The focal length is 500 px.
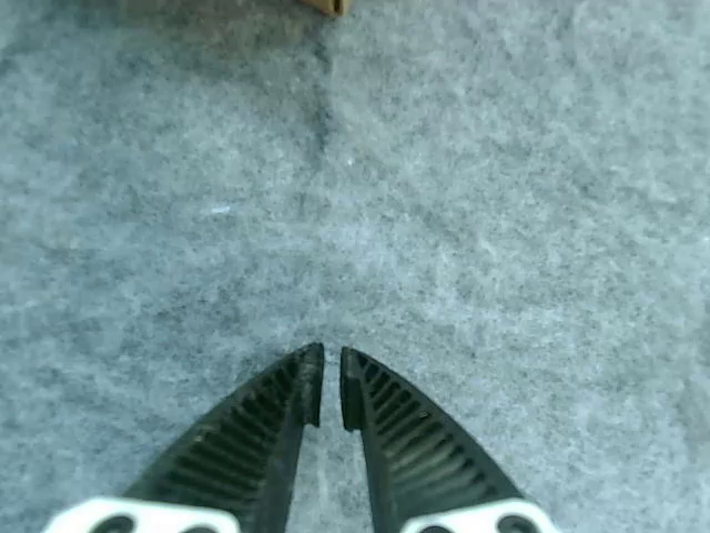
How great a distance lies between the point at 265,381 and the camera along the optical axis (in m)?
0.109

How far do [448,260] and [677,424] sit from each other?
7.8cm

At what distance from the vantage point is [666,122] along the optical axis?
15.1 cm

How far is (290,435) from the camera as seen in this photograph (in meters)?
0.097

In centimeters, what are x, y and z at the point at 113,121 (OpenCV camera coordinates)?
(-6.9, -3.9, 13.5)

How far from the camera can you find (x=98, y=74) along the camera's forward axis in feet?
0.449

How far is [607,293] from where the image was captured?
0.467 feet

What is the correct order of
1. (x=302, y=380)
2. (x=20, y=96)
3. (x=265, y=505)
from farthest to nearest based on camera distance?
(x=20, y=96) > (x=302, y=380) > (x=265, y=505)

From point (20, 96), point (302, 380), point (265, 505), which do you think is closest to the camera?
point (265, 505)

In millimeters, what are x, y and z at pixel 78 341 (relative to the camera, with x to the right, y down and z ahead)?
(-73, 19, 126)

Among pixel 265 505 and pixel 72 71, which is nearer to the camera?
pixel 265 505

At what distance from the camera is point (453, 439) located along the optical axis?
93mm

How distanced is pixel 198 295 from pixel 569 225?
0.344 ft

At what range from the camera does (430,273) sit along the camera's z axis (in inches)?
5.42

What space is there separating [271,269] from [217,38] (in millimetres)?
67

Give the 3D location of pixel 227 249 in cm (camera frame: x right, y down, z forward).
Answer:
(-3.7, -0.5, 13.3)

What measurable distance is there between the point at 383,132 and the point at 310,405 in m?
0.077

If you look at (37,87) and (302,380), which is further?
(37,87)

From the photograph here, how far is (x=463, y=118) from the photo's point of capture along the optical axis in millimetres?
144

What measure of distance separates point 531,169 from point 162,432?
0.401 feet

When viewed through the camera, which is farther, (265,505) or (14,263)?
(14,263)

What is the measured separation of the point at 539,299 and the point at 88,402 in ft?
0.398

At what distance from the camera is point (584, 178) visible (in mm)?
146
